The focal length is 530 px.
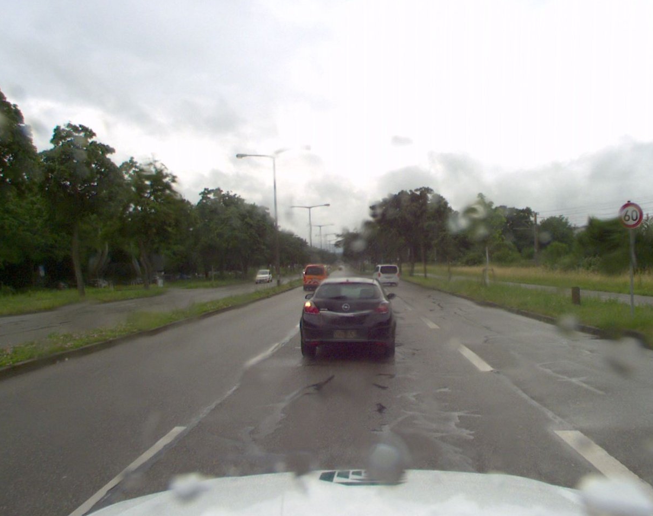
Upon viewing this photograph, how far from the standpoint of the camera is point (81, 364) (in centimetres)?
912

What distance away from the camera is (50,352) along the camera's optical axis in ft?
30.6

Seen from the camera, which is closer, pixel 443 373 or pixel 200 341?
pixel 443 373

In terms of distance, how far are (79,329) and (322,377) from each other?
7.08 metres

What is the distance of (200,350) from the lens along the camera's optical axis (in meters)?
10.5

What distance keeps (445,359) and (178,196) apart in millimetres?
42569

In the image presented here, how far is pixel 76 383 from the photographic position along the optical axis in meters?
7.47

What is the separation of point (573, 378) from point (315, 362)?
385cm

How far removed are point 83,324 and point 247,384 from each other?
22.0ft

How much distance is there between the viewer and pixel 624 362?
824cm

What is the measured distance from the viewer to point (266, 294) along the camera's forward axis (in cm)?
3018

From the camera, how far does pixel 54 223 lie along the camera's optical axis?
35.9 metres

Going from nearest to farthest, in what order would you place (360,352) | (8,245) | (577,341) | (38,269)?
1. (360,352)
2. (577,341)
3. (8,245)
4. (38,269)

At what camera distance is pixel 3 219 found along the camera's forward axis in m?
55.1

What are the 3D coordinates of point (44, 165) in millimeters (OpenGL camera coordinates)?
(-16919, 5476, -32909)

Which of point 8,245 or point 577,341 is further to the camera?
point 8,245

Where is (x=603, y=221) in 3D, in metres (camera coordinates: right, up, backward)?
(6.54, 0.83, -12.07)

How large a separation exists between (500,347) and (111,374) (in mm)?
6977

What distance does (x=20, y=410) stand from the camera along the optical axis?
602cm

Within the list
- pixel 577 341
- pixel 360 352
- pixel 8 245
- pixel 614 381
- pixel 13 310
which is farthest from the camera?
pixel 8 245

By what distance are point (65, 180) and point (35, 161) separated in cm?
574

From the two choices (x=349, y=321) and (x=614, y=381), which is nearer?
(x=614, y=381)

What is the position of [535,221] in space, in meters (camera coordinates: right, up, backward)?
(31.13, 5.31, -76.59)
